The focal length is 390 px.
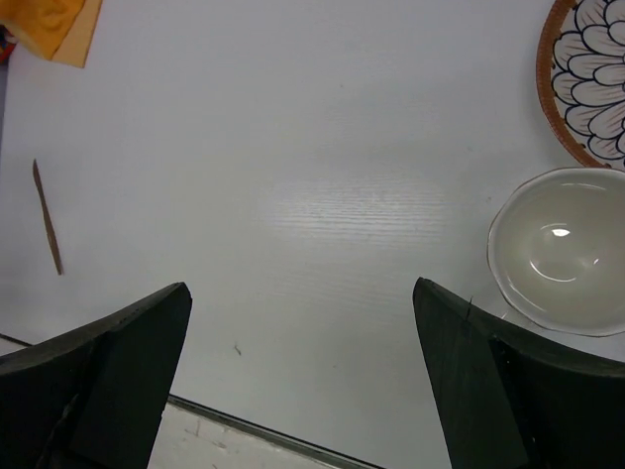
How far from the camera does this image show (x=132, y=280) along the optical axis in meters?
0.51

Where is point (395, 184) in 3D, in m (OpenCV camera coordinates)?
(0.073, -0.044, 0.346)

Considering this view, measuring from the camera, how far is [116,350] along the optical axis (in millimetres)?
94

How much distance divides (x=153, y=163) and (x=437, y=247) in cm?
36.7

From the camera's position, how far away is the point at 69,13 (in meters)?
0.60

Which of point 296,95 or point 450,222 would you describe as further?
point 296,95

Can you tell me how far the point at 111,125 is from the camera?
21.48 inches

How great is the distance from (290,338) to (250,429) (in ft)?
0.36

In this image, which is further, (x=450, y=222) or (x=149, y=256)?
(x=149, y=256)

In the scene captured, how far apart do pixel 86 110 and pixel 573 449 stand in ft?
2.21

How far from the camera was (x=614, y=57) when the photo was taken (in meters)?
0.27

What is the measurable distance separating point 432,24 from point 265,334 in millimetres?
330

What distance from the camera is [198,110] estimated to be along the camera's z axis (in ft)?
1.53

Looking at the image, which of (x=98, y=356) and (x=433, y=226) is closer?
(x=98, y=356)

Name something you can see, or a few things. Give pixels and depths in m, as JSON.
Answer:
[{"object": "plate", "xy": [590, 75], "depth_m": 0.277}, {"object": "thin brown stick", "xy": [47, 217], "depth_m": 0.611}, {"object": "white bowl", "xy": [561, 249], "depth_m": 0.279}]

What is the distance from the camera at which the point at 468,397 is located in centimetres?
9.7

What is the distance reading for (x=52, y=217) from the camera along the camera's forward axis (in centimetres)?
60.5

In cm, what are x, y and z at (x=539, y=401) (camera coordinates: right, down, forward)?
(3.9, 2.8, 6.6)
